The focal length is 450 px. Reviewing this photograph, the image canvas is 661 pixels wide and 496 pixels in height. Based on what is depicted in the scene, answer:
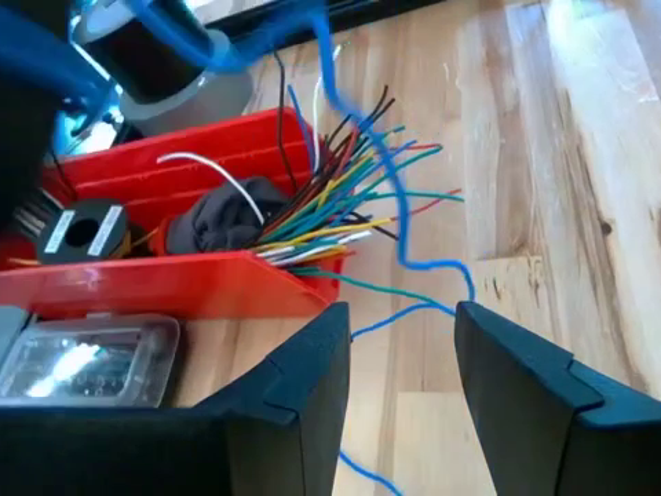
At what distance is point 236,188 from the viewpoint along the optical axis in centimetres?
29.6

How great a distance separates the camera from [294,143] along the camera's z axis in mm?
284

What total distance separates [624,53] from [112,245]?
0.403m

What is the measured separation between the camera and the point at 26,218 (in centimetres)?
36.5

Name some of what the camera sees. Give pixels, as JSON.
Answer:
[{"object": "blue cord", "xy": [402, 210]}]

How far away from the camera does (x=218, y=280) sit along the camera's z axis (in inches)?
9.98

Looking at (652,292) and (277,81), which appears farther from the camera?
(277,81)

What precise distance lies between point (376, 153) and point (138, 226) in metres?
0.204

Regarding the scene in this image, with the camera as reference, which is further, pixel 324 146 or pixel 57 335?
pixel 57 335

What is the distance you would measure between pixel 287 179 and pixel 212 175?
0.056 m

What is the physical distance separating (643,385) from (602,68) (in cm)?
23.6

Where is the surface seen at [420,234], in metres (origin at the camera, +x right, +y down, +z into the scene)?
(0.063, -0.009, 0.308)

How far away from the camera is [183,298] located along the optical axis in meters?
0.293

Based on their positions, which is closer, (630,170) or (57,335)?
(630,170)

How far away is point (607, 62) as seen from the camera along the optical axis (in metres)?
0.321

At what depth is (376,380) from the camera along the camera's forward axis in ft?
0.868

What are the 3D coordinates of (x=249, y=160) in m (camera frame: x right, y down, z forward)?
(-0.054, -0.059, 0.302)

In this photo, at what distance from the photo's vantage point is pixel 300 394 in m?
0.062
